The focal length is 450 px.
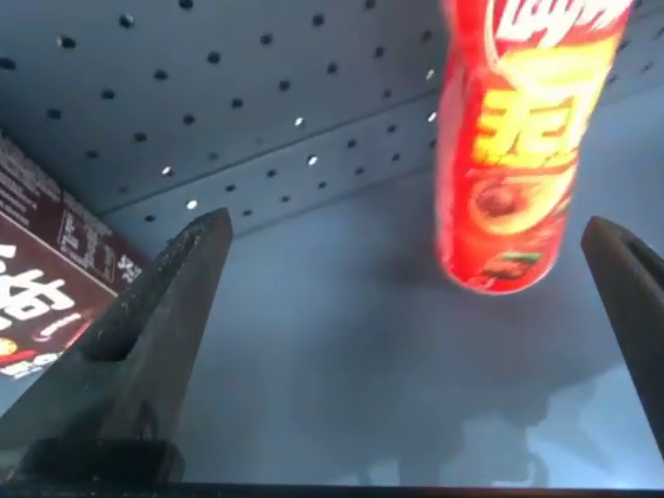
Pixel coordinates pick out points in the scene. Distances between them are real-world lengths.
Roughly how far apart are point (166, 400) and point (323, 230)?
0.202 meters

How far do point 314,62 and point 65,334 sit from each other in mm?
189

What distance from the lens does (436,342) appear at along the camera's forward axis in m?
0.233

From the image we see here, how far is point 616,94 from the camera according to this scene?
305mm

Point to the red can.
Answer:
(513,152)

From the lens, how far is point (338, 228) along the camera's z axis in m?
0.288

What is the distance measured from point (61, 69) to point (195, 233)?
137mm

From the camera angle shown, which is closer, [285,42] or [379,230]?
[285,42]

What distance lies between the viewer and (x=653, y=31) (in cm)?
28.5

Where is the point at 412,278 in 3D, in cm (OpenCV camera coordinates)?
(4.7, 1.7, 25.7)

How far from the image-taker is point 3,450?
0.224 feet

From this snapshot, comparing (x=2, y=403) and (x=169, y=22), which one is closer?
(x=169, y=22)

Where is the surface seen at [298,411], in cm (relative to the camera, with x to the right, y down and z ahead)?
(-1.6, 8.2, 23.0)

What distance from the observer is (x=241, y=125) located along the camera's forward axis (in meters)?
0.247

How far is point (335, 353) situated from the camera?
24.2 centimetres

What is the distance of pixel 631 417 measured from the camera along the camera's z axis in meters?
0.194

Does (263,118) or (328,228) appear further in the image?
(328,228)

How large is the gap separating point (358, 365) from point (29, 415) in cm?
17.7
